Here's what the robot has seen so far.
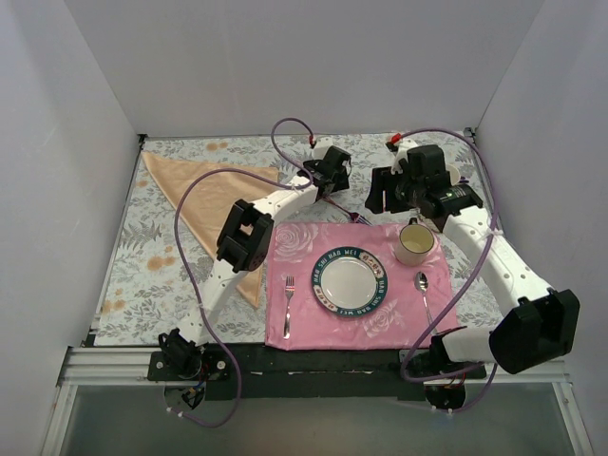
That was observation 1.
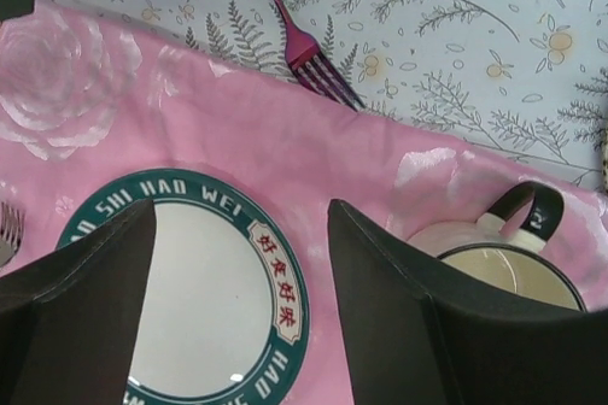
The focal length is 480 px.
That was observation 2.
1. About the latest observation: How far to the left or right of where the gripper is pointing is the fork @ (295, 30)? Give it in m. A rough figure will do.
Around 0.04 metres right.
